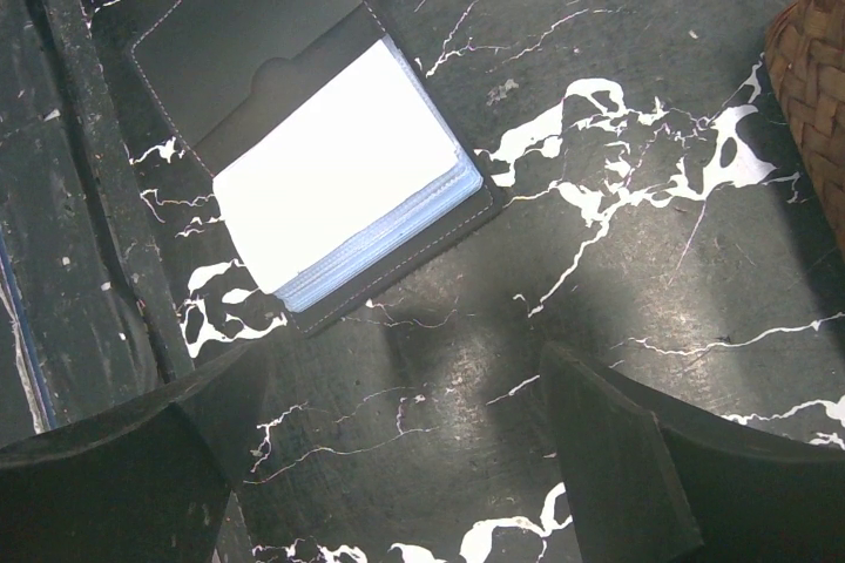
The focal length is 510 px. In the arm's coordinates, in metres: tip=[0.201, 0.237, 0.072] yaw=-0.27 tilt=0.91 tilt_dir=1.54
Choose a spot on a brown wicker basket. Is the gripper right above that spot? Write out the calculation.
Brown wicker basket: pixel (835, 49)
Spot straight below the gripper: (444, 333)
Offset right in the picture ≈ 0.113 m
Offset up in the picture ≈ 0.079 m
Picture right, in the arm's axes = (cos(yaw), sin(yaw)) = (cos(-0.27), sin(-0.27)) = (0.964, -0.267)
Picture up, in the arm's axes = (-sin(yaw), cos(yaw)) = (0.267, 0.964)
Move = offset right × picture right + offset up × picture up = 0.113 × (0.964, -0.267) + 0.079 × (0.267, 0.964) = (0.130, 0.046) m
Target = tip + move = (0.201, 0.237) + (0.130, 0.046) = (0.331, 0.283) m
Length of the move = √(0.130² + 0.046²) = 0.138 m
Lined up (within 0.02 m)? 0.138 ≥ 0.02, so no
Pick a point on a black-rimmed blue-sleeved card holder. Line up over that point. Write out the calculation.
Black-rimmed blue-sleeved card holder: pixel (296, 104)
Spot straight below the gripper: (444, 333)
Offset right in the picture ≈ -0.064 m
Offset up in the picture ≈ 0.097 m
Picture right, in the arm's axes = (cos(yaw), sin(yaw)) = (cos(-0.27), sin(-0.27)) = (0.964, -0.267)
Picture up, in the arm's axes = (-sin(yaw), cos(yaw)) = (0.267, 0.964)
Move = offset right × picture right + offset up × picture up = -0.064 × (0.964, -0.267) + 0.097 × (0.267, 0.964) = (-0.036, 0.111) m
Target = tip + move = (0.201, 0.237) + (-0.036, 0.111) = (0.165, 0.348) m
Length of the move = √((-0.036)² + 0.111²) = 0.117 m
Already lined up (within 0.02 m)? 0.117 ≥ 0.02, so no
